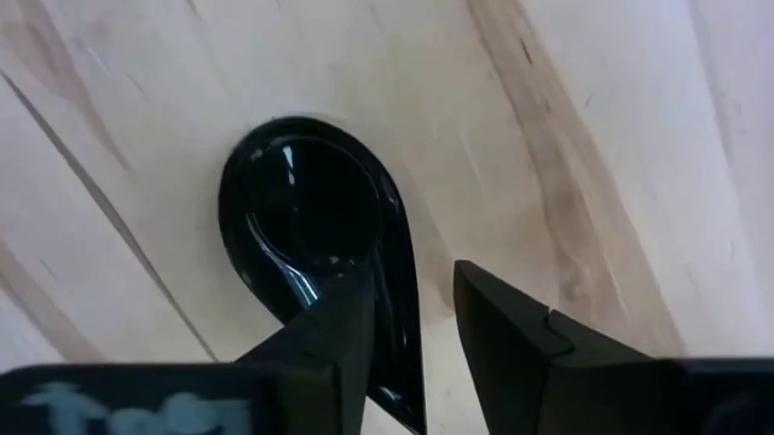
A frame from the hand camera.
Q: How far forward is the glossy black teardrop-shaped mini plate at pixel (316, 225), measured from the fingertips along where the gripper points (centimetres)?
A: The approach depth from the fingertips to the glossy black teardrop-shaped mini plate at pixel (316, 225) is about 1.1 cm.
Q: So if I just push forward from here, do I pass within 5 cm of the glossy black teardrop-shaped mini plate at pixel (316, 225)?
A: Yes.
